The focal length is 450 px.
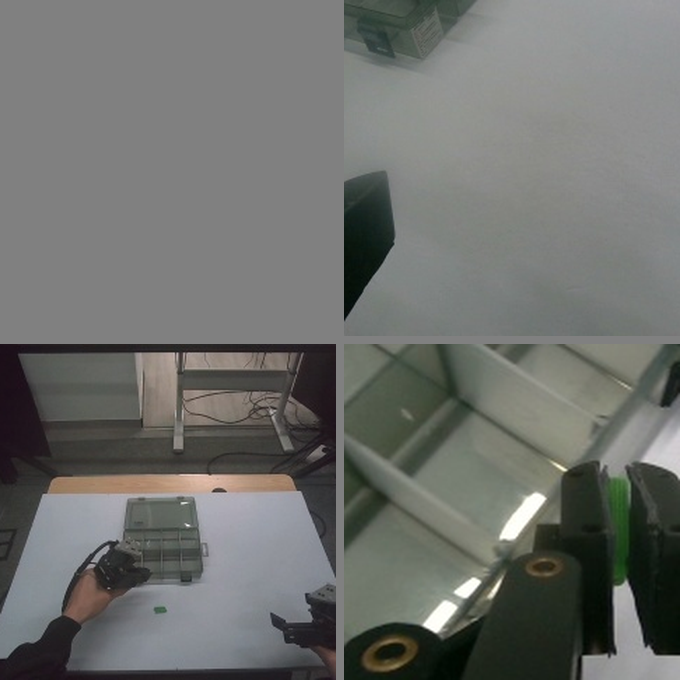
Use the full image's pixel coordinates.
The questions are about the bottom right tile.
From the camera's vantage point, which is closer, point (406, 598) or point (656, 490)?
point (656, 490)

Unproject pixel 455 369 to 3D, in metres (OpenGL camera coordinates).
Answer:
(-0.019, 0.050, -0.167)

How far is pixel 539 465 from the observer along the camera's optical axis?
0.174 m

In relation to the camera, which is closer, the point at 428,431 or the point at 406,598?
the point at 406,598

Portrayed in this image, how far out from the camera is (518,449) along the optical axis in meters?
0.177

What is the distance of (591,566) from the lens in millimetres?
83

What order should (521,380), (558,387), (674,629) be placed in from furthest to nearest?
(558,387), (521,380), (674,629)

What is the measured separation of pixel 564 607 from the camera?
6.8 centimetres

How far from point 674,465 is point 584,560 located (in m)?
0.107

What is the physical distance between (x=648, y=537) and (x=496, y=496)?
9.4 cm

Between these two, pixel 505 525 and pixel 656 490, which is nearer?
pixel 656 490

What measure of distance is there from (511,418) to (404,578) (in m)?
0.069

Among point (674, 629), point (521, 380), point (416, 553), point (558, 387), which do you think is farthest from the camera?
point (558, 387)

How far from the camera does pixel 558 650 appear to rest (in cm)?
5.9

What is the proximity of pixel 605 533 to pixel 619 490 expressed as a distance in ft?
0.081

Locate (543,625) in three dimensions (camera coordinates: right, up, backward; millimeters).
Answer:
(5, -17, -64)

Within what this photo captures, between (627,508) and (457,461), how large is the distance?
91 mm

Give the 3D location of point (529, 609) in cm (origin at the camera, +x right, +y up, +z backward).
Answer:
(0.3, -1.5, -6.8)

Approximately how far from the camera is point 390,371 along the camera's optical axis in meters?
0.145

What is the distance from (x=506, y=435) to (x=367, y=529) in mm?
62

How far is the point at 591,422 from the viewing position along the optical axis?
0.135 metres

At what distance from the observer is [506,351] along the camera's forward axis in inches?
7.61

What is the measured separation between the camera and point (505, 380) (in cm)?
15.0
